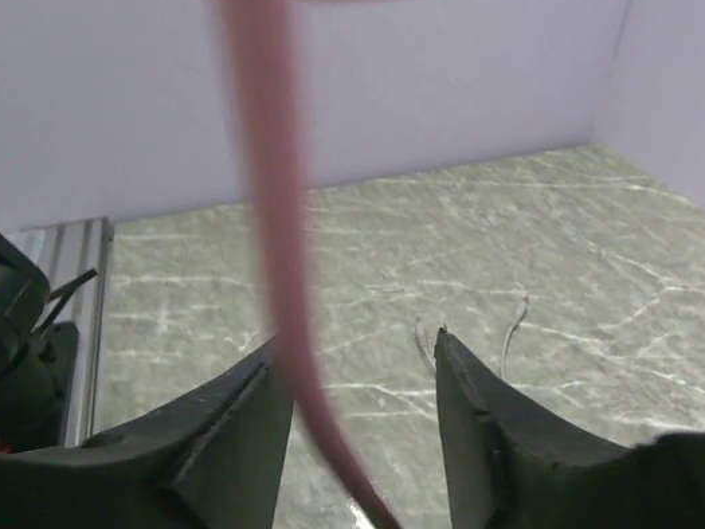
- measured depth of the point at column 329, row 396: 43.6 cm
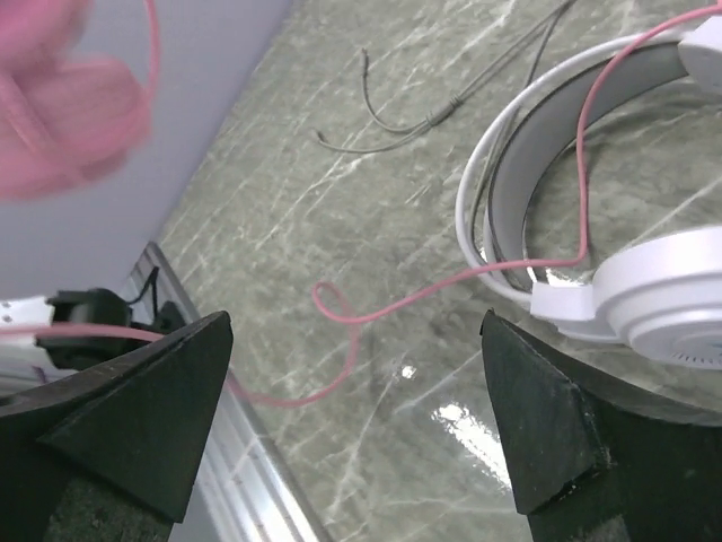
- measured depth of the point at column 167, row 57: 68.6 cm
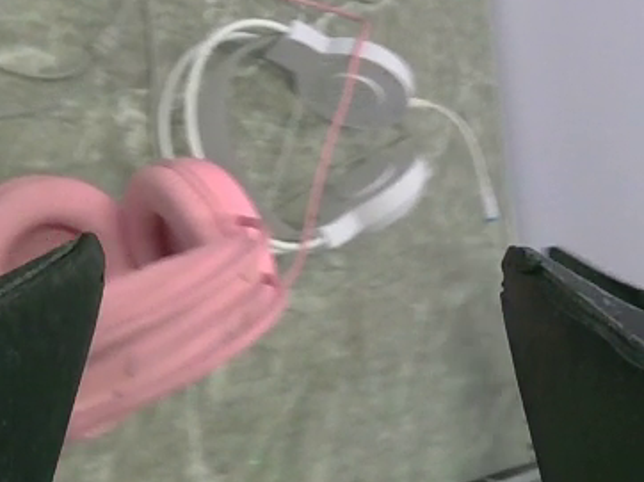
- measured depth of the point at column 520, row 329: 13.9 cm
